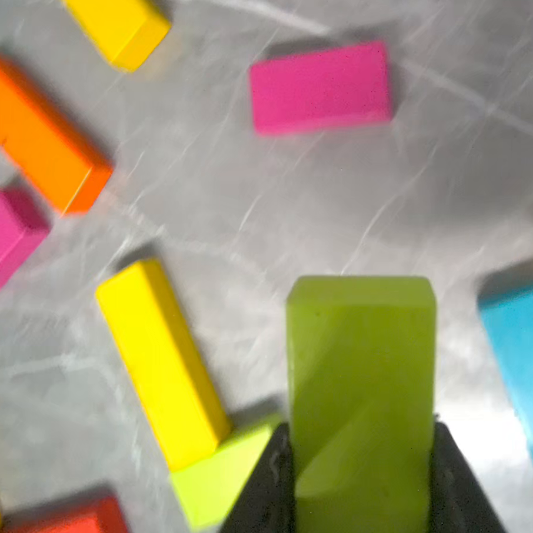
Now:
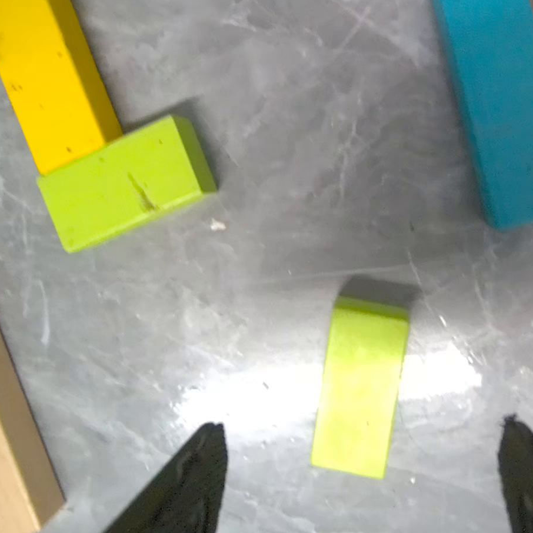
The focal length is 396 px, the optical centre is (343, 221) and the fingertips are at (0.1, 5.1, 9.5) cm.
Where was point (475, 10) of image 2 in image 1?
[519, 348]
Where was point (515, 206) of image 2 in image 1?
out of view
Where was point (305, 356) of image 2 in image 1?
out of view
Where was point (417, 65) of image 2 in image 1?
[471, 368]
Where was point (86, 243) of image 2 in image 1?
[205, 523]
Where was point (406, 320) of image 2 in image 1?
out of view
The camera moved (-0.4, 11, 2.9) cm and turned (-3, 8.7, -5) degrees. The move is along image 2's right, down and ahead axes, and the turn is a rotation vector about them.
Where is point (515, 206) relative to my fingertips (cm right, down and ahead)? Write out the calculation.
Match in image 1: out of view, so can't triangulate
Estimated depth ≈ 14.0 cm
Right of the camera = (x − centre x) × depth / focal length = (515 − 343) × 14.0 / 396 = 6.1 cm
Down from the camera = (y − centre y) × depth / focal length = (206 − 221) × 14.0 / 396 = -0.5 cm
Offset = (right, down, depth) − fingertips = (6.1, -0.5, 14.0) − (0.1, 5.1, 9.5) = (6.0, -5.6, 4.5) cm
Between the fingers? no
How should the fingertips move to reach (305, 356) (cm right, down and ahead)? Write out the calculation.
Match in image 1: out of view, so can't triangulate
Estimated depth ≈ 16.7 cm
Right of the camera ≈ -1.6 cm
Down from the camera ≈ 5.3 cm
Offset = (right, down, depth) − fingertips = (-1.6, 5.3, 16.7) − (0.1, 5.1, 9.5) = (-1.7, 0.2, 7.2) cm
Between the fingers? no
